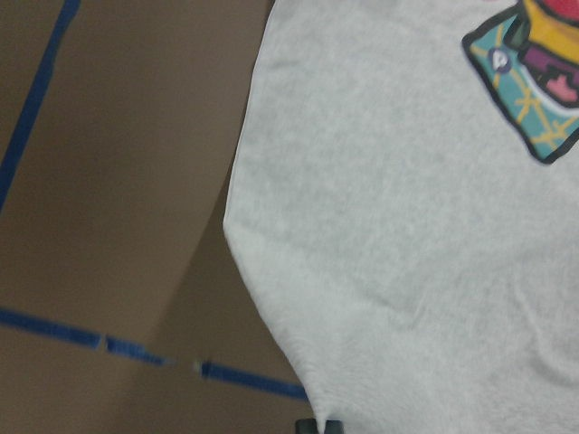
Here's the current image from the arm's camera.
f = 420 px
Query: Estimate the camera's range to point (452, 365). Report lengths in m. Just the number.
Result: 0.318
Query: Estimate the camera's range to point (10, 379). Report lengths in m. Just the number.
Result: 0.280
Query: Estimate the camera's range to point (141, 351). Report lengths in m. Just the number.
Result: 0.299
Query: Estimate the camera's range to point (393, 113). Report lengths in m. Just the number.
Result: 0.341
